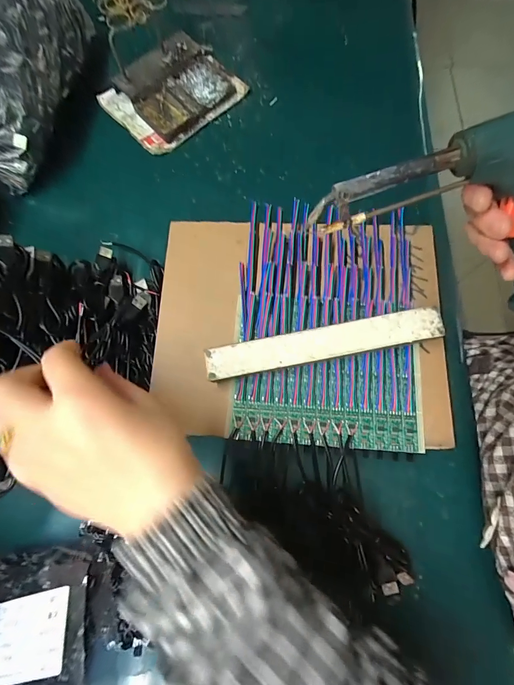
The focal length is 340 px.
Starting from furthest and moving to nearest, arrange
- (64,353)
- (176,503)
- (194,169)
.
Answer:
1. (194,169)
2. (64,353)
3. (176,503)

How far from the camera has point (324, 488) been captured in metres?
0.311

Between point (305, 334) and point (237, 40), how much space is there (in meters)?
0.426

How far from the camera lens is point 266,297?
0.311 metres

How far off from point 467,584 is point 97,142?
0.610 metres

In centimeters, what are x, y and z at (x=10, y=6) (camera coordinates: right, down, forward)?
(-23.9, -32.6, 33.9)

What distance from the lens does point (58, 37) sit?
1.246 ft

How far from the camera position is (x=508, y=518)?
0.237 m

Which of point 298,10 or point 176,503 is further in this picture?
point 298,10

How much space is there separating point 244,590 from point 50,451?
0.122 meters

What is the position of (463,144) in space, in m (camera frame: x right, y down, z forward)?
(0.132, -0.126, 0.216)

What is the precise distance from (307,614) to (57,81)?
0.554m

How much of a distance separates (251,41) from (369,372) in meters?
0.473

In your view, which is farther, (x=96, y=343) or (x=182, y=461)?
(x=96, y=343)

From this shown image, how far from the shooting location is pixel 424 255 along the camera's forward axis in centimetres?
32.6

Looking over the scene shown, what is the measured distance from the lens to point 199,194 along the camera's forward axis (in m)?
0.396

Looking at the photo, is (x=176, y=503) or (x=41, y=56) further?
(x=41, y=56)

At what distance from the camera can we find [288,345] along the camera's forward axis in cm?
28.5

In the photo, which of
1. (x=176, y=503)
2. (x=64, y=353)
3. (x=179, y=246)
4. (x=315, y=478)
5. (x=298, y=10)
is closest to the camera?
(x=176, y=503)

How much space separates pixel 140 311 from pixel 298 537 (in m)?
0.257

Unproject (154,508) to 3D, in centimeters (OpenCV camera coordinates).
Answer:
(-5.2, 8.4, 17.3)

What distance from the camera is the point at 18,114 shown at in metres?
0.342

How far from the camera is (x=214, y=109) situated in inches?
16.53
